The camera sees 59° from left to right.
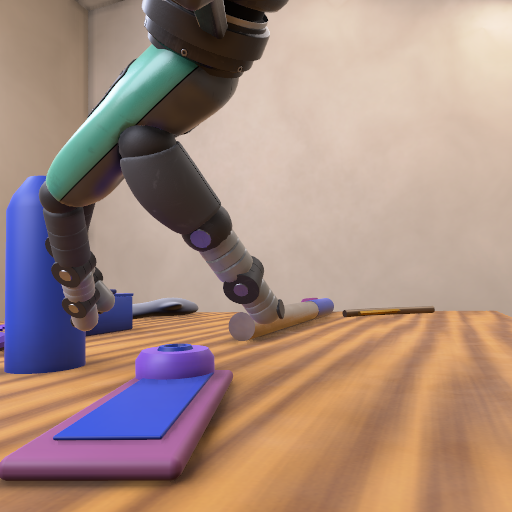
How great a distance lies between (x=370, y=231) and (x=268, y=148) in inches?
23.67

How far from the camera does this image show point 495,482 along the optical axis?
0.158 m

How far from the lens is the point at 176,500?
0.151m

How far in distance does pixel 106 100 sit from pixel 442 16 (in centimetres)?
200.8

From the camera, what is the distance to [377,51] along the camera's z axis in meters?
1.920

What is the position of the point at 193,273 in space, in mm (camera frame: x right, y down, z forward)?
(-300, 84, 2172)

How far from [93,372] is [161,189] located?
8.88 inches

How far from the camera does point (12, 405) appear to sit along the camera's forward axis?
0.936ft

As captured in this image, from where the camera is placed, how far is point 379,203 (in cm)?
188.2

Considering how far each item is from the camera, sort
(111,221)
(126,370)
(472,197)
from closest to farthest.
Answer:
1. (126,370)
2. (472,197)
3. (111,221)

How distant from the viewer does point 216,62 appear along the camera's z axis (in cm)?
22.3

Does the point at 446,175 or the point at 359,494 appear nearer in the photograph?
the point at 359,494

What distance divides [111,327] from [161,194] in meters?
0.579

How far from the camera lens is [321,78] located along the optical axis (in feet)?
6.562

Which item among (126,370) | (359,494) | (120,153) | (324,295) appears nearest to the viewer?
(359,494)

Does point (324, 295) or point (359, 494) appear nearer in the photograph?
point (359, 494)

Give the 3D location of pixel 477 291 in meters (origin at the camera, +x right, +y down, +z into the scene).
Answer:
(0.848, 0.136, 1.734)

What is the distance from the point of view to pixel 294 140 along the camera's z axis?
202.9cm

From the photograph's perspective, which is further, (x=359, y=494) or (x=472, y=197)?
(x=472, y=197)

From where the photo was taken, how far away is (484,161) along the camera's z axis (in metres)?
1.751

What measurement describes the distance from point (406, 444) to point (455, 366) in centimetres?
20.6

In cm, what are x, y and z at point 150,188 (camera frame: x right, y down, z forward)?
(-5.6, -3.6, 23.9)

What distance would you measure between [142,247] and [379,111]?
128.5 centimetres
